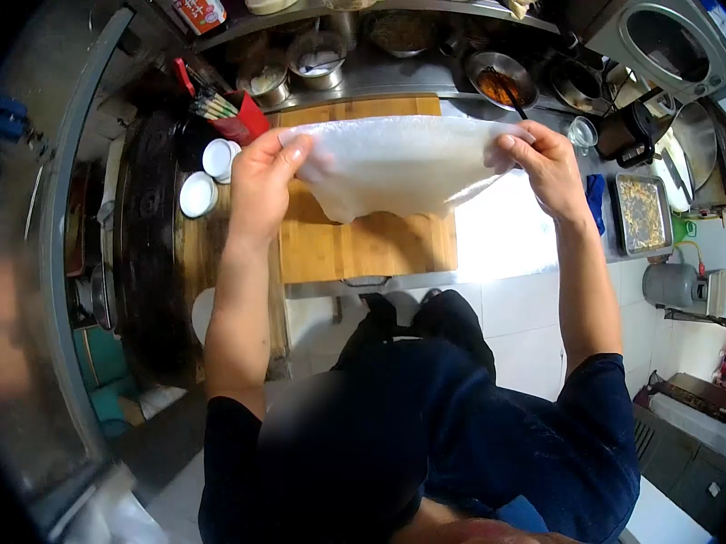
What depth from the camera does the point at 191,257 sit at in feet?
2.251

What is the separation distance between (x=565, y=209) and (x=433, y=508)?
320mm

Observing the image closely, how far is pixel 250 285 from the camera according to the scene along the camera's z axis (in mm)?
296

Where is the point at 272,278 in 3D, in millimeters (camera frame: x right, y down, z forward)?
(-227, 17, 677)

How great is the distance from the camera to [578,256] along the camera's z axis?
268mm

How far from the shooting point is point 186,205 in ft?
2.033

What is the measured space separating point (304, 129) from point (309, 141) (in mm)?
13

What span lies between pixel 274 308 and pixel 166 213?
0.427m

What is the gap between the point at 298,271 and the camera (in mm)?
686

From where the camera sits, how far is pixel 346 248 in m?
0.674

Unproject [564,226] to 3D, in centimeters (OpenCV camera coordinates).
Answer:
(24.3, -5.4, 27.1)

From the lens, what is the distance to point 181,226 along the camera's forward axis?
67.9 centimetres

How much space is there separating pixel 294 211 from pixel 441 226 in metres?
0.359

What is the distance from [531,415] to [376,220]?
1.761 ft

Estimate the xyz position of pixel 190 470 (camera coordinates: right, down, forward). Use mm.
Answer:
(-302, 339, 315)

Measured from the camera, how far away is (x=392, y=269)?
0.663m

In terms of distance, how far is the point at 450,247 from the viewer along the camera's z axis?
0.656m
